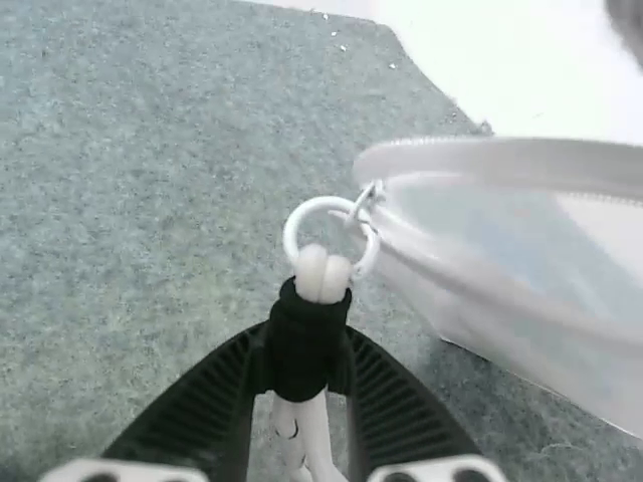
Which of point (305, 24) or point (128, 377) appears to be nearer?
point (128, 377)

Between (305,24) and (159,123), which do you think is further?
(305,24)

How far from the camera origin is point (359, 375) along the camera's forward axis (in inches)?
4.24

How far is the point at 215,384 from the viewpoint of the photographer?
0.323ft

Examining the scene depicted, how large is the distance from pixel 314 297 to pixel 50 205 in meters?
0.192

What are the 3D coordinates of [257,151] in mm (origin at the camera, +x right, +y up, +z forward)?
(-51, 62, 313)

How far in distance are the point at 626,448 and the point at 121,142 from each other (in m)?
0.351

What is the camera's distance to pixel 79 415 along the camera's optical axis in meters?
0.184

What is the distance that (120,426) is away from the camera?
0.187m

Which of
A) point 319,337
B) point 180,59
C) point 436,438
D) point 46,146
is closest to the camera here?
point 436,438

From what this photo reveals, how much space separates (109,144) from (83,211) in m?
0.052

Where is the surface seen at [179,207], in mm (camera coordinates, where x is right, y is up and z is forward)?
(-88, 20, 262)

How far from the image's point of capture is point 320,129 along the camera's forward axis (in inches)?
13.88

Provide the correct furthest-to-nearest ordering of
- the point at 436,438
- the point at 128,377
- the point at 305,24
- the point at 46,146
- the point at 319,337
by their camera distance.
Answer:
1. the point at 305,24
2. the point at 46,146
3. the point at 128,377
4. the point at 319,337
5. the point at 436,438

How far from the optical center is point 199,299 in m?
0.232

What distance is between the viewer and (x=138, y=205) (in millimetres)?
253

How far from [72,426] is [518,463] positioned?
21.1 cm

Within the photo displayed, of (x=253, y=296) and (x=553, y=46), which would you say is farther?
(x=553, y=46)

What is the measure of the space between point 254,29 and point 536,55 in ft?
0.871

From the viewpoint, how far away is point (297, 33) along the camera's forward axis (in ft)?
1.408

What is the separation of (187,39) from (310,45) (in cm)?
11.6

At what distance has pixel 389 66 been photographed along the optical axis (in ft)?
1.484

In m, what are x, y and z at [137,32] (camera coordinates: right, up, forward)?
(-0.147, 0.159, 0.346)
